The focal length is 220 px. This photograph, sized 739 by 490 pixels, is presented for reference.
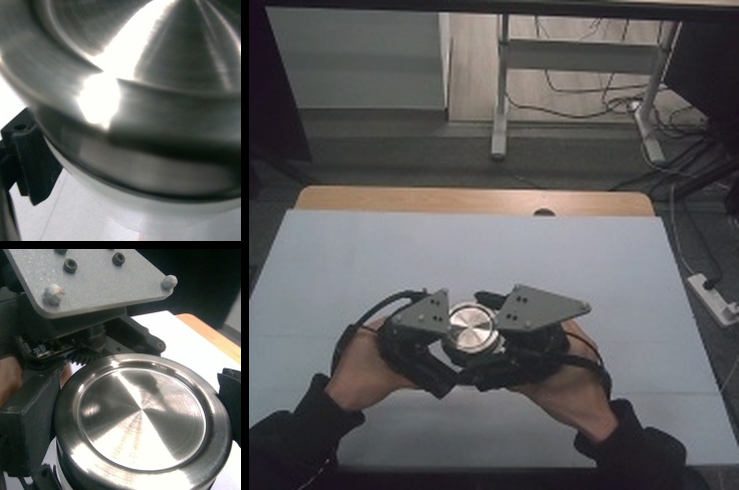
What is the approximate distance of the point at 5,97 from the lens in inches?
12.55

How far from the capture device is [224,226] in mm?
203

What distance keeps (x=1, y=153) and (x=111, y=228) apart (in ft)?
0.545

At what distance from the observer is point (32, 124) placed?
8.5 cm

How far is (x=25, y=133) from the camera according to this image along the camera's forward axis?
7.8 centimetres

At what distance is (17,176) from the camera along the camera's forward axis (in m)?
0.085

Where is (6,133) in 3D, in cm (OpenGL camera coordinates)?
(-4.0, -0.5, -8.2)

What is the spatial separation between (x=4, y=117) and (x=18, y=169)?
0.802 ft

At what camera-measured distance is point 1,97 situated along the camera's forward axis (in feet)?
1.051

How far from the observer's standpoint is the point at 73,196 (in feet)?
0.774

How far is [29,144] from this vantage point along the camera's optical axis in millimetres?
79

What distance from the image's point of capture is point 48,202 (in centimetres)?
23.6

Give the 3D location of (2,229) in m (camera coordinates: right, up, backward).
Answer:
(-0.026, -0.024, -0.051)

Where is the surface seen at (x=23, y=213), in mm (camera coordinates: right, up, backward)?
(-97, -94, -233)
